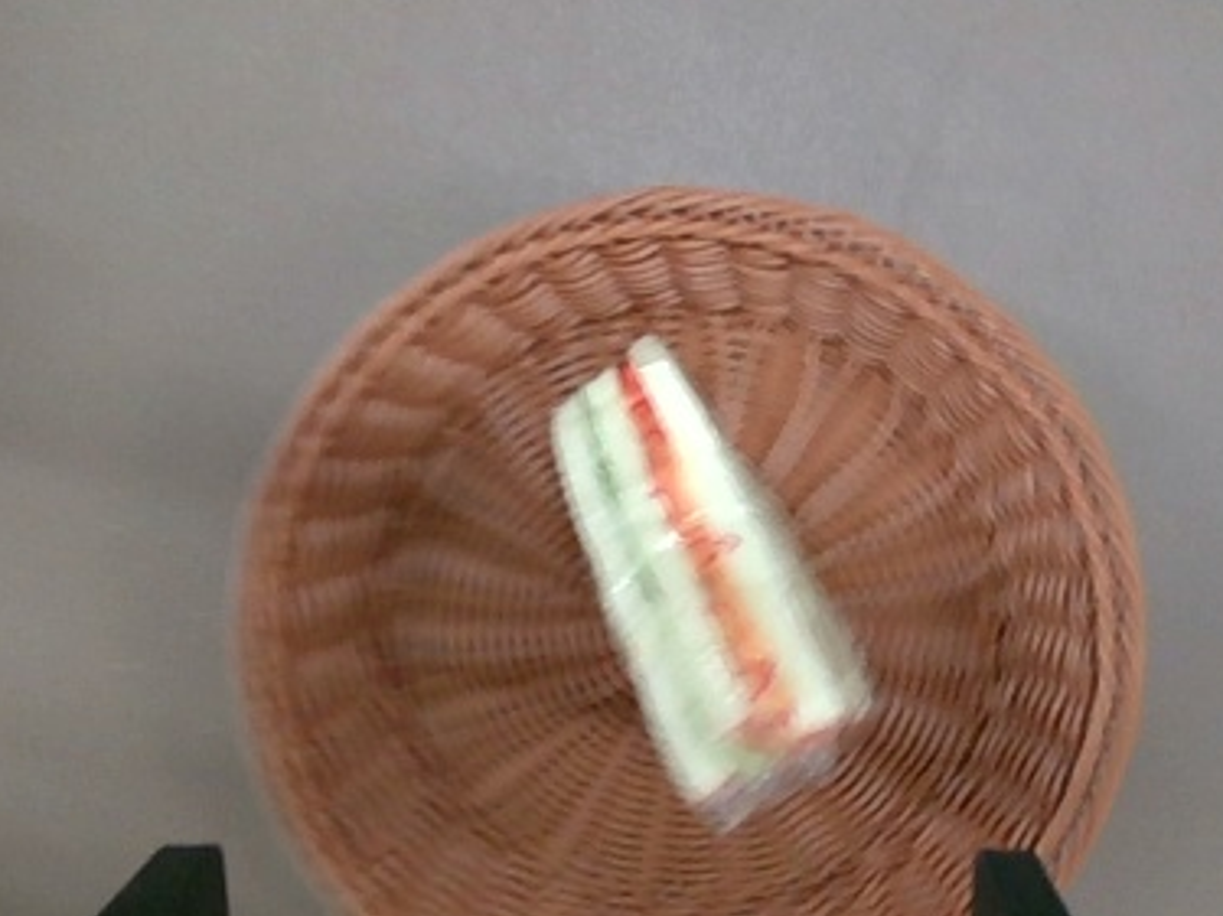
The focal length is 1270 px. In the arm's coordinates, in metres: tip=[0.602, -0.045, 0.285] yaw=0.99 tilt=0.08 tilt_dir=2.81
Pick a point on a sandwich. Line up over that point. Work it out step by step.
Sandwich: pixel (706, 585)
Spot straight below the gripper: (670, 588)
Error right in the image: about 0.010 m
Error up in the image: about 0.002 m
Image right, in the arm's axes = (cos(yaw), sin(yaw)) = (cos(0.99), sin(0.99)) = (0.549, 0.836)
Image up, in the arm's axes = (-sin(yaw), cos(yaw)) = (-0.836, 0.549)
Move = error right * image right + error up * image up = 0.010 * (0.549, 0.836) + 0.002 * (-0.836, 0.549) = (0.004, 0.009) m
New position = tip + move = (0.602, -0.045) + (0.004, 0.009) = (0.606, -0.036) m
Length of the move = sqrt(0.004^2 + 0.009^2) = 0.010 m
Already lined up (within 0.02 m)? 0.010 < 0.02, so yes
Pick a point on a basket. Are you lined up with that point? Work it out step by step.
Basket: pixel (402, 744)
Spot straight below the gripper: (670, 588)
Error right in the image: about -0.100 m
Error up in the image: about -0.073 m
Image right, in the arm's axes = (cos(yaw), sin(yaw)) = (cos(0.99), sin(0.99)) = (0.549, 0.836)
Image up, in the arm's axes = (-sin(yaw), cos(yaw)) = (-0.836, 0.549)
Move = error right * image right + error up * image up = -0.100 * (0.549, 0.836) + (-0.073) * (-0.836, 0.549) = (0.006, -0.124) m
New position = tip + move = (0.602, -0.045) + (0.006, -0.124) = (0.608, -0.169) m
Length of the move = sqrt(0.006^2 + (-0.124)^2) = 0.124 m
Lined up (within 0.02 m)? 0.124 >= 0.02, so no
